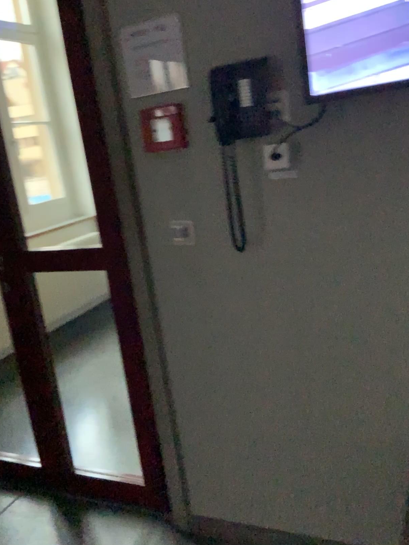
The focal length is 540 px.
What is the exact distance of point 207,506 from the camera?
6.73 feet

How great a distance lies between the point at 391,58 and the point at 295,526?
152cm

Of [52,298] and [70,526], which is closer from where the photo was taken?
[70,526]

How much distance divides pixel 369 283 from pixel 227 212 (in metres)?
0.47

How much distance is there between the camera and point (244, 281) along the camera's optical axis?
1730 mm

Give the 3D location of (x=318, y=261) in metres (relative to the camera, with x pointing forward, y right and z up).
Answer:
(1.61, 0.34, 0.03)

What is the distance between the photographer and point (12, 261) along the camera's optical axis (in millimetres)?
2177

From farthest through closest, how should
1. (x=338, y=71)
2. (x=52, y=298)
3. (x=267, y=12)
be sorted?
(x=52, y=298), (x=267, y=12), (x=338, y=71)

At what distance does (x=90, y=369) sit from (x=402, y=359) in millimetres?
2566

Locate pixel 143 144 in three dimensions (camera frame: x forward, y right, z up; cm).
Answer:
(174, -20, 42)

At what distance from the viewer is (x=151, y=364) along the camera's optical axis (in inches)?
77.3

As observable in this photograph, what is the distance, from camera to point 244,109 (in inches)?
58.8

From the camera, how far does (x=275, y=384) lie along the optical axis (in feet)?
5.88

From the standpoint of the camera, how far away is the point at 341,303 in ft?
5.30

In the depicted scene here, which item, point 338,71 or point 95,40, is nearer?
point 338,71

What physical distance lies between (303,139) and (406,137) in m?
0.27

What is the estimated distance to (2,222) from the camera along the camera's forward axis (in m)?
2.18

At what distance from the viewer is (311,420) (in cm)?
177

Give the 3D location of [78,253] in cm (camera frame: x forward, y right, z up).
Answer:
(204, -48, 7)

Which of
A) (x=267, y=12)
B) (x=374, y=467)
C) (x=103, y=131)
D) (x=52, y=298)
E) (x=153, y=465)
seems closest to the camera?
(x=267, y=12)

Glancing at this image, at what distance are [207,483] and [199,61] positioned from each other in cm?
147

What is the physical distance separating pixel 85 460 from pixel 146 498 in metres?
0.53

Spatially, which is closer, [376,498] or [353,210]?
[353,210]
